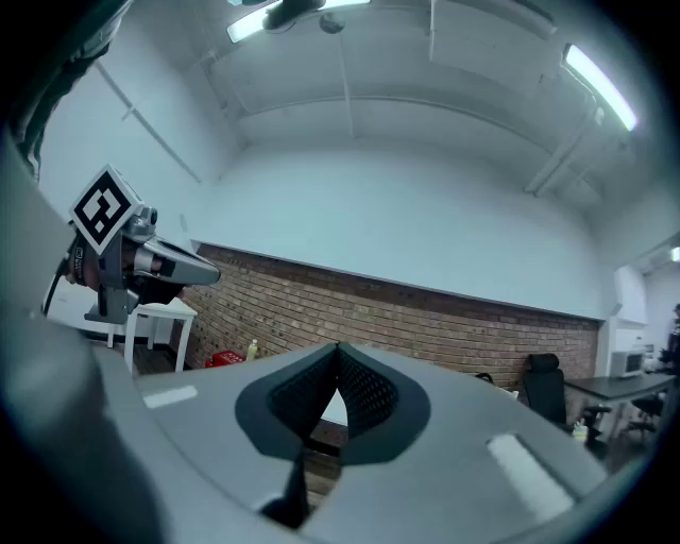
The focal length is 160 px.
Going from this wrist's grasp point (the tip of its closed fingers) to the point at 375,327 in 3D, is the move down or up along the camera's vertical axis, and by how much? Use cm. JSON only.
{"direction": "down", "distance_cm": 37.6}

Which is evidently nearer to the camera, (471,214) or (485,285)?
(485,285)

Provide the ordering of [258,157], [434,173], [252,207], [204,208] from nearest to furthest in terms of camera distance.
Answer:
[434,173] < [252,207] < [204,208] < [258,157]

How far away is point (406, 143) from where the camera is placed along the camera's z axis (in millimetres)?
1457

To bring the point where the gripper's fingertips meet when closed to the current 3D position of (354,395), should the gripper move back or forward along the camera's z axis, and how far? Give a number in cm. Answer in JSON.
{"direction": "back", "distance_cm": 2.3}

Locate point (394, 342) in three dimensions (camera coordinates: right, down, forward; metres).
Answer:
(0.382, 0.529, 1.043)

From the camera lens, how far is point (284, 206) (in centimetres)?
138.2

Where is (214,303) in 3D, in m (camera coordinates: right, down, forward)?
(-1.253, 0.353, 1.334)

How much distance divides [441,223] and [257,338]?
68.64 inches

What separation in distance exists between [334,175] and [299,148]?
78.1 centimetres

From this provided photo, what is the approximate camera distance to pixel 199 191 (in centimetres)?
157.3

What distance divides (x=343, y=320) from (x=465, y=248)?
3.529 ft

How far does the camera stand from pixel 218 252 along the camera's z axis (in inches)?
60.13

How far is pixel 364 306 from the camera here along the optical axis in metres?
1.156

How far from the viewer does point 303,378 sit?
0.072m

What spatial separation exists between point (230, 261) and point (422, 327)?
6.022 ft

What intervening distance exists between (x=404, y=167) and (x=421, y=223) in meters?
0.659

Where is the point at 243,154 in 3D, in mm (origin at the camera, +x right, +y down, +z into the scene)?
(-1430, -1675, 1873)

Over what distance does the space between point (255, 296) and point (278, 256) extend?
432 mm

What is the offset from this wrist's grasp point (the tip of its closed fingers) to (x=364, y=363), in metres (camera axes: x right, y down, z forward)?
(0.020, -0.001, -0.027)

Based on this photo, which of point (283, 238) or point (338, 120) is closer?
point (283, 238)

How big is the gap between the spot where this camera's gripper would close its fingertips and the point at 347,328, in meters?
1.088

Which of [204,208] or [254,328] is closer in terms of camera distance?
[254,328]

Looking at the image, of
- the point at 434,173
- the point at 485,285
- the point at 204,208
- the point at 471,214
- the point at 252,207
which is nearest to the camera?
the point at 485,285

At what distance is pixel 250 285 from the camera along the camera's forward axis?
4.398 feet

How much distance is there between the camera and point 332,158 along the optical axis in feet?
4.961

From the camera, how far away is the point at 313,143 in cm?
166.1
